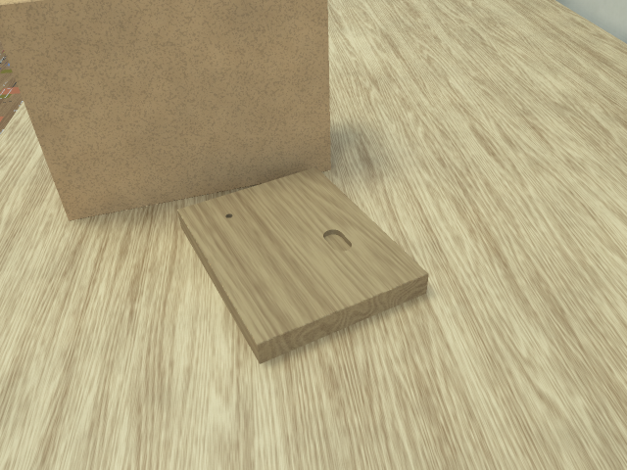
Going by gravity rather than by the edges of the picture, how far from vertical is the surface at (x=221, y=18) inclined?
0 degrees
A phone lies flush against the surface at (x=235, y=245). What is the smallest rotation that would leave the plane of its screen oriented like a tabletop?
0 degrees
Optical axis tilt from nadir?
52 degrees
